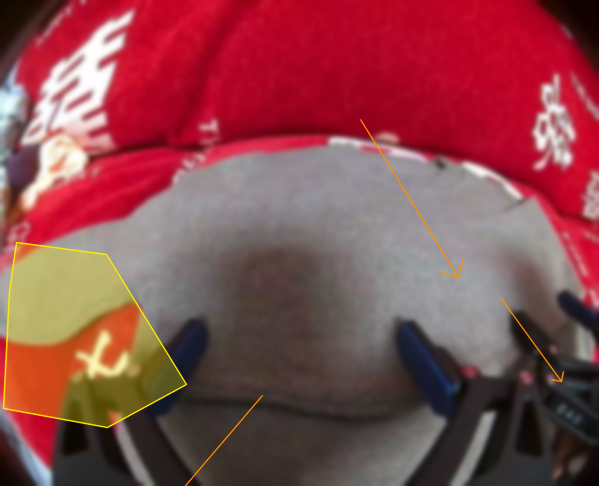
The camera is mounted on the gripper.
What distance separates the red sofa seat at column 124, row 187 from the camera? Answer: 22.5 cm.
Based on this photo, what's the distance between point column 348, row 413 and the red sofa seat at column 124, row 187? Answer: 32.9 cm.
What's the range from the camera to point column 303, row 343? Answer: 10.7 cm.
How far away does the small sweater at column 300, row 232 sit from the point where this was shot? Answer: 15.4 cm.
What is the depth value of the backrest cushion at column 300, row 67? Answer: 20.1 cm.
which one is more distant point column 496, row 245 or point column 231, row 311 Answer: Point column 496, row 245.
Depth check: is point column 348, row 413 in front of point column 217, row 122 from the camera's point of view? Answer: Yes.
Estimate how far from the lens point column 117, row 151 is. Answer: 27.6 cm.
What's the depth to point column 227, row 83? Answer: 21.9 cm.
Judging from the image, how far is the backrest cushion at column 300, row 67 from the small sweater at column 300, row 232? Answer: 20.6 cm.
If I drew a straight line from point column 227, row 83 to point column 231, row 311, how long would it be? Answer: 27.3 cm.
